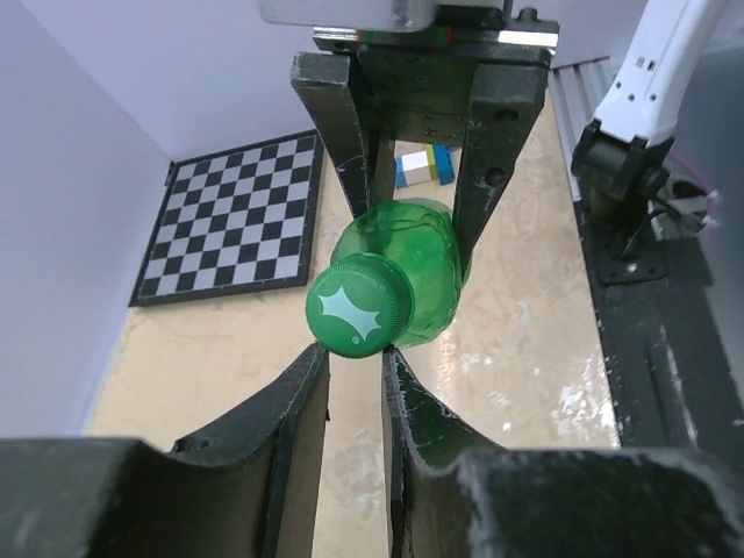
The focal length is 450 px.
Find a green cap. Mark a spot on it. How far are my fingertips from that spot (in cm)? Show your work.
Where the fingertips would meet: at (354, 357), depth ≈ 14.8 cm
Green cap: at (360, 301), depth ≈ 12.8 cm
Forward = object depth − fingertip depth = 12.8 − 14.8 = -2.0 cm
Right of the fingertips ≈ 0.3 cm
Down from the fingertips ≈ -1.9 cm
Distance = √(forward² + right² + down²) = √((-2.0)² + 0.3² + (-1.9)²) = 2.8 cm
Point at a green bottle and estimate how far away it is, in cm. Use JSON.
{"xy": [388, 290], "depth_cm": 12.7}
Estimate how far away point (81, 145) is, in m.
0.739
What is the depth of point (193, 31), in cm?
69.3
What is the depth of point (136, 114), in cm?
83.8
